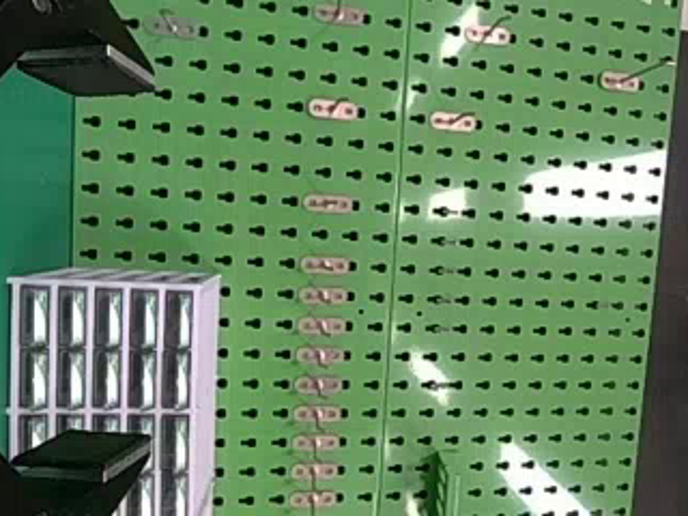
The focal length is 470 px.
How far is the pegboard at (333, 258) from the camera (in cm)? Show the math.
Actual span: about 98.2 cm
Edge pixels: (76, 258), (654, 258)
Apparent span = 654 - 76 = 578 px
Distance = focal length * actual span / apparent span = 470 * 98.2 / 578 = 79.9 cm
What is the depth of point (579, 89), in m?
0.801
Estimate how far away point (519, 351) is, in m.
0.822
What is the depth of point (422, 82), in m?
0.759
